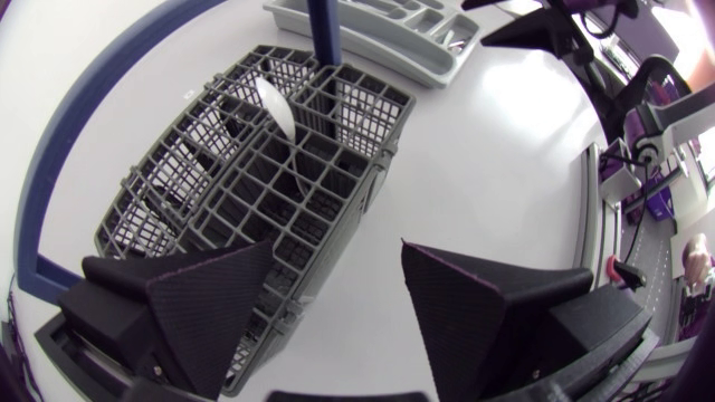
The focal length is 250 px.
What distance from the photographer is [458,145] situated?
296 mm

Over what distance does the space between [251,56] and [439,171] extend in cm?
22.9

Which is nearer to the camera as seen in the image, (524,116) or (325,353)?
(325,353)

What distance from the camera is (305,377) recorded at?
178 millimetres

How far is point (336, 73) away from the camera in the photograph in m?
0.171

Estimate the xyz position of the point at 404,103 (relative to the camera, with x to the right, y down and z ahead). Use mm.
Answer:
(40, -54, 166)

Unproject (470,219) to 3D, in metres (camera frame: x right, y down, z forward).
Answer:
(0.135, 0.041, 0.252)

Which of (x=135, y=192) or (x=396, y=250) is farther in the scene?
(x=396, y=250)

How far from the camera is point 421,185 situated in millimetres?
269

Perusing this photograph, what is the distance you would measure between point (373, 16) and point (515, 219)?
1.232ft

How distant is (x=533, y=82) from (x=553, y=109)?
74 millimetres

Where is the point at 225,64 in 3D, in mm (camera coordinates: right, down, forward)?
(-209, -203, 365)

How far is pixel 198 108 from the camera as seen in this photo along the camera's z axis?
0.538 ft

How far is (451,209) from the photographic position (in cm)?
25.7

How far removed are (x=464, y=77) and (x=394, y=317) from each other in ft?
1.205

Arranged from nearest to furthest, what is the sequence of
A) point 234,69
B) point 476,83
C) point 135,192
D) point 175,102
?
point 135,192 < point 234,69 < point 175,102 < point 476,83

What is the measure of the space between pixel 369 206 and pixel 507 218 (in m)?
0.169

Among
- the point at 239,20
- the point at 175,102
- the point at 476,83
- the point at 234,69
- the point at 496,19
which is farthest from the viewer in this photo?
the point at 496,19

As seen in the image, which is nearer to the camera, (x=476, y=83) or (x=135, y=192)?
(x=135, y=192)

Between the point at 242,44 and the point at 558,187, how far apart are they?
0.578 meters

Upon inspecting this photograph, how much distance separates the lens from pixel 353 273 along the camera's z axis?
0.226 metres

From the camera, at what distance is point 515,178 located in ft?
0.911

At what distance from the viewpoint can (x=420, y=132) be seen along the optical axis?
0.303 meters
